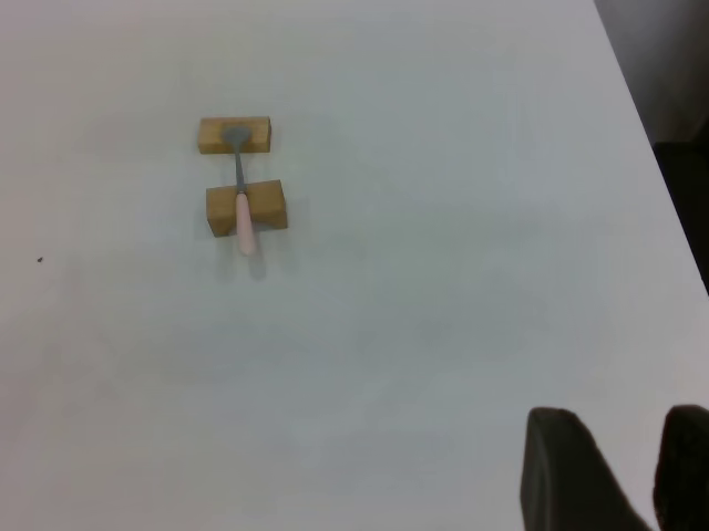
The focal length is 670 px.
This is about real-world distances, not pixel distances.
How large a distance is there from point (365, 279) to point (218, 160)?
0.551ft

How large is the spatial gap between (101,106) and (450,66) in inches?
12.48

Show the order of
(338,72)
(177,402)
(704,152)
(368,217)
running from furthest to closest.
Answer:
(704,152) → (338,72) → (368,217) → (177,402)

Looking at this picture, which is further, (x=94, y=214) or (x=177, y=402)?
(x=94, y=214)

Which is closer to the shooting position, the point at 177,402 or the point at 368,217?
the point at 177,402

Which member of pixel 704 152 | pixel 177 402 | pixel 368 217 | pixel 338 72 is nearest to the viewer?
pixel 177 402

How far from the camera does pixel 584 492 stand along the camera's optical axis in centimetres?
9.2

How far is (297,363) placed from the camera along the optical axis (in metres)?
0.485

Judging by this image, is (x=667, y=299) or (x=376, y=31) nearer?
(x=667, y=299)

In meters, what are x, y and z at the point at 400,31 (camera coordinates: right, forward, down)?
(0.049, 0.649, -0.230)

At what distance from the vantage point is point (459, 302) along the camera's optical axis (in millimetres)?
508

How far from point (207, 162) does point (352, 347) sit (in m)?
0.210

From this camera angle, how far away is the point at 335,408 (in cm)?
46.8

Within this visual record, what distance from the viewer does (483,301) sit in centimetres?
50.9

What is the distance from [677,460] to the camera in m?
0.123

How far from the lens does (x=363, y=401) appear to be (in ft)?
1.544

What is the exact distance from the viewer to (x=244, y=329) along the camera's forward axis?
49.8cm

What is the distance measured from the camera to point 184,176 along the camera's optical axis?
1.856 feet

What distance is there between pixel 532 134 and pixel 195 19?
13.32 inches

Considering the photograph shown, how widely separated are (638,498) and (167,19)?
57.5cm

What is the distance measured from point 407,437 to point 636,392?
0.164 meters

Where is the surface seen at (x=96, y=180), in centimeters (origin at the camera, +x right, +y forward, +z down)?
(-20.9, 56.3, -7.5)

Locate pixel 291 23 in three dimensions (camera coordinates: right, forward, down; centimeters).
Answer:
(-5.5, 65.3, -23.9)
